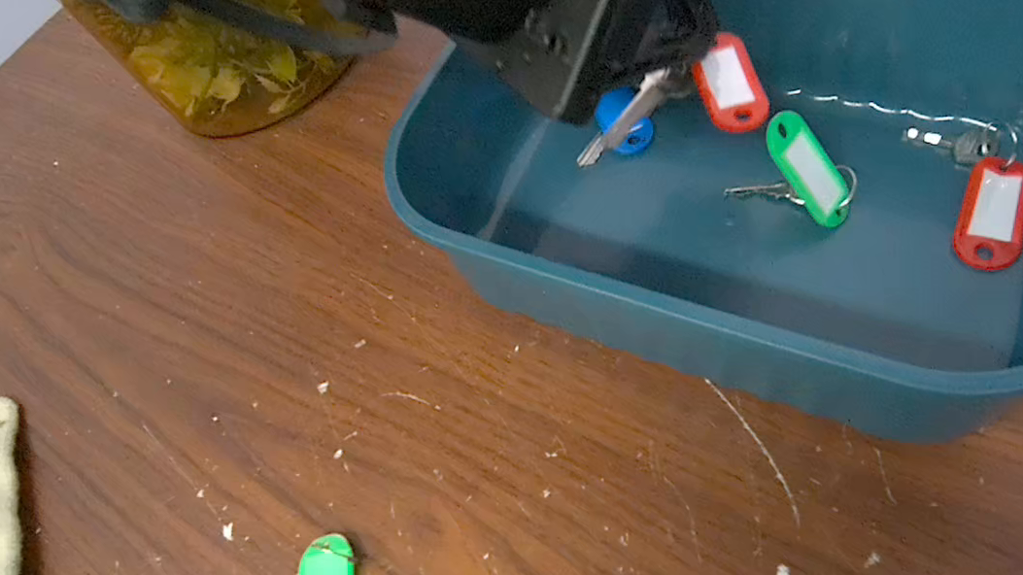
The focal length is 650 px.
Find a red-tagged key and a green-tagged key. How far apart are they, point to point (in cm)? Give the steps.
Red-tagged key: pixel (993, 222), depth ~ 24.6 cm
Green-tagged key: pixel (326, 566), depth ~ 25.5 cm
Difference in the image plane ~ 28.1 cm
Depth difference = 25.5 - 24.6 = 0.9 cm
Total distance = sqrt(difference in the image plane**2 + depth difference**2) = sqrt(28.1**2 + 0.9**2) = 28.1 cm
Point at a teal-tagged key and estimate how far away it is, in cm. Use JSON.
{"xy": [805, 165], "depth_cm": 26.3}
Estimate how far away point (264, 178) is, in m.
0.395
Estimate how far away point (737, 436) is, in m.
0.243
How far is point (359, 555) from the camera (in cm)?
26.0
